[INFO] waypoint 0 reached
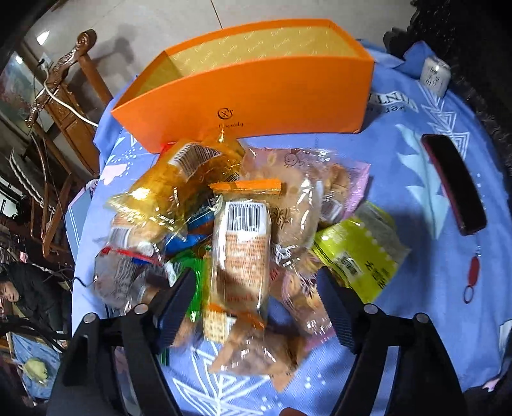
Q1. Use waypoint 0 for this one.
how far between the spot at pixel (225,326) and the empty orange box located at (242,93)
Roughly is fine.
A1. 0.24 metres

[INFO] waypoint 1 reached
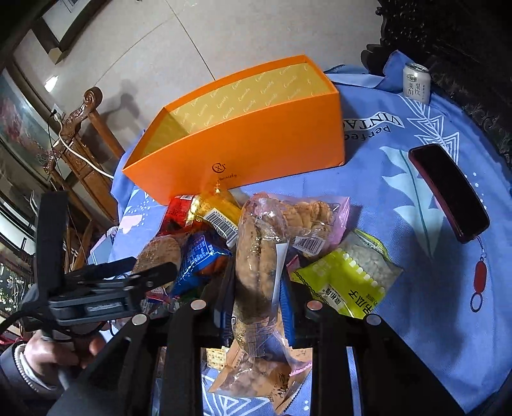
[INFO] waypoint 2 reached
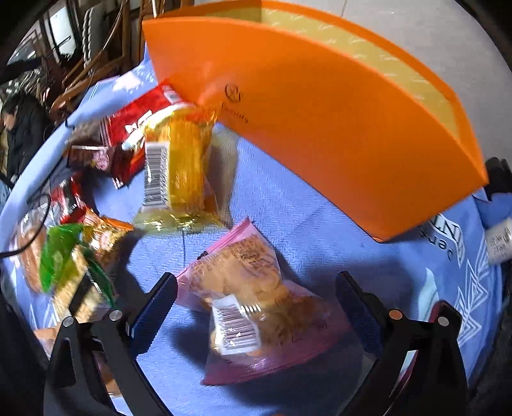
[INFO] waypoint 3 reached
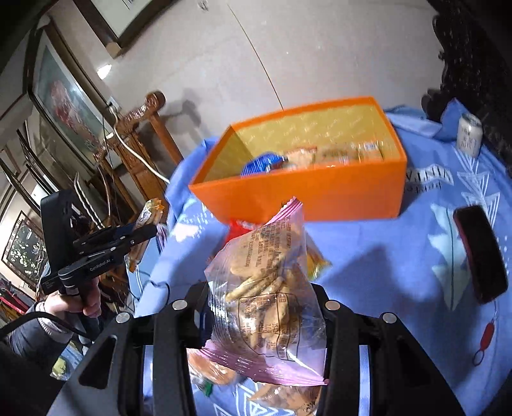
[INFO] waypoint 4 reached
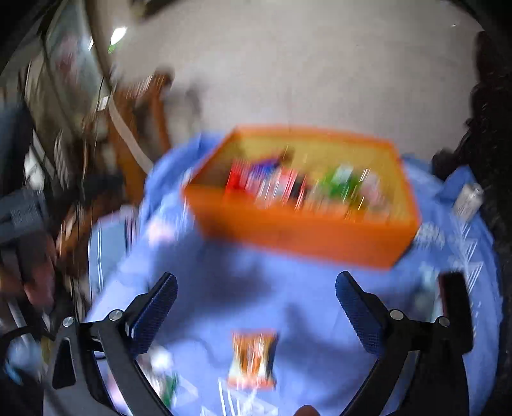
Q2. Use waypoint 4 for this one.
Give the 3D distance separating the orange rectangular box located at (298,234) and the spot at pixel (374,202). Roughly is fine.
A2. 0.15 metres

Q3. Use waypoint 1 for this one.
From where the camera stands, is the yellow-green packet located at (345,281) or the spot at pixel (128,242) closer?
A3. the yellow-green packet located at (345,281)

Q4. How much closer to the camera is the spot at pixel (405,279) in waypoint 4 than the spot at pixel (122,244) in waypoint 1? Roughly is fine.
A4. 0.12 metres

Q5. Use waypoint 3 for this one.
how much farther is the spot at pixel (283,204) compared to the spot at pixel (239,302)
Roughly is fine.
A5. 0.22 metres

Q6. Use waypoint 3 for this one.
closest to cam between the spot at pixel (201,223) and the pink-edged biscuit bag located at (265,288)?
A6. the pink-edged biscuit bag located at (265,288)

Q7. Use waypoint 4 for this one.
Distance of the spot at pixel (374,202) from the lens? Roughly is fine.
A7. 0.28 metres

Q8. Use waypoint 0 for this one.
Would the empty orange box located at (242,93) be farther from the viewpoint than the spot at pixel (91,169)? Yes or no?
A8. no

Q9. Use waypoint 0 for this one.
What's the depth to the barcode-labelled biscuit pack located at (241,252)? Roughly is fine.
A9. 0.13 metres

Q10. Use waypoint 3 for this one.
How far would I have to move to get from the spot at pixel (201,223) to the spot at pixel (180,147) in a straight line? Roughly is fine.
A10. 0.47 metres

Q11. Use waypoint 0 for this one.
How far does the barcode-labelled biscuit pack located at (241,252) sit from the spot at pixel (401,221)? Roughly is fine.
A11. 0.17 metres

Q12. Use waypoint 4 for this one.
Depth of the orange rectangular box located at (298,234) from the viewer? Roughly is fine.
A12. 0.26 metres

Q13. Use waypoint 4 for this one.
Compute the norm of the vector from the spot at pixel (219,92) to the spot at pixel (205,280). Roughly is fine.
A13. 0.49 metres

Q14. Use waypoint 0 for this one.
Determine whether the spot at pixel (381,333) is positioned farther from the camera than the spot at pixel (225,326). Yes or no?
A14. no

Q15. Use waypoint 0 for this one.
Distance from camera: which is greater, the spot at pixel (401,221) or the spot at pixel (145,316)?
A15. the spot at pixel (401,221)

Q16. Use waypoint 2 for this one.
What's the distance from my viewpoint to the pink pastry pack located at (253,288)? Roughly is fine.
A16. 0.10 metres

